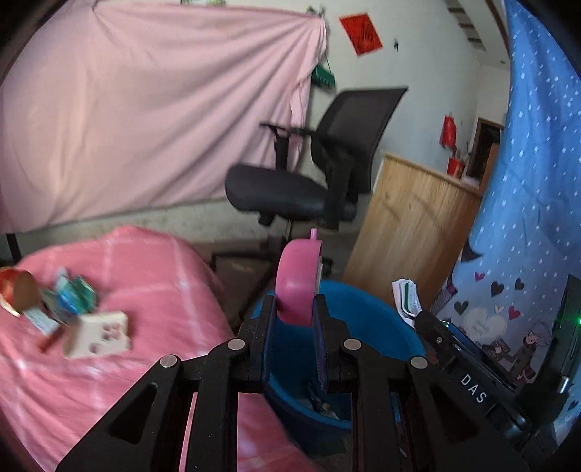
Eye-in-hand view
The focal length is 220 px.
<question>the round pink plastic lid how wide
In centimeters, please. Just the number.</question>
<answer>2.3</answer>
<question>which one closer to camera, the pink checked cloth or the round blue plastic basin?</question>
<answer>pink checked cloth</answer>
<question>distance from camera to the pale wooden panel, in centimeters? Just the number.</question>
<answer>59.9</answer>
